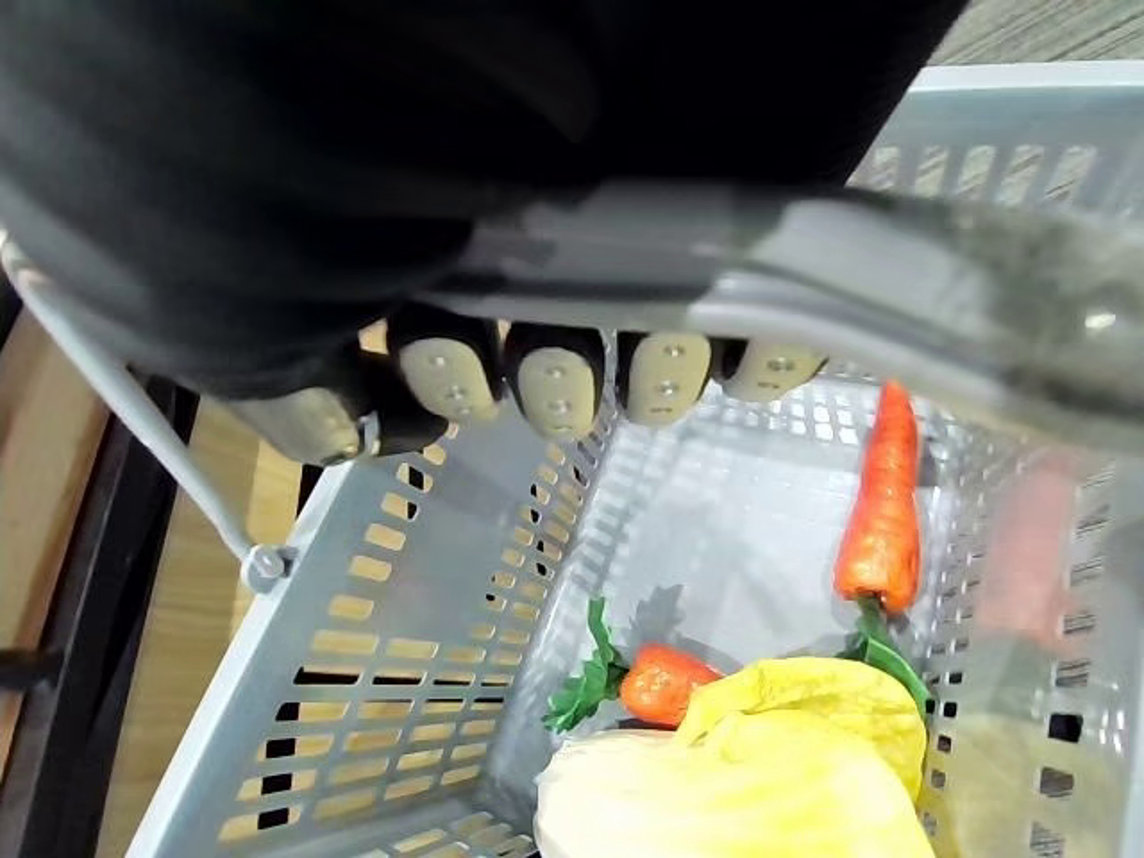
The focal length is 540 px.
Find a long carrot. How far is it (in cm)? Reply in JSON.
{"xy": [880, 510], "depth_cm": 29.7}
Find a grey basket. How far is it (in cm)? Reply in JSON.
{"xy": [385, 706], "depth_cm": 24.3}
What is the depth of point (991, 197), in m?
0.175
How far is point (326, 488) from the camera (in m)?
0.194
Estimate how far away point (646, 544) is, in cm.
35.5
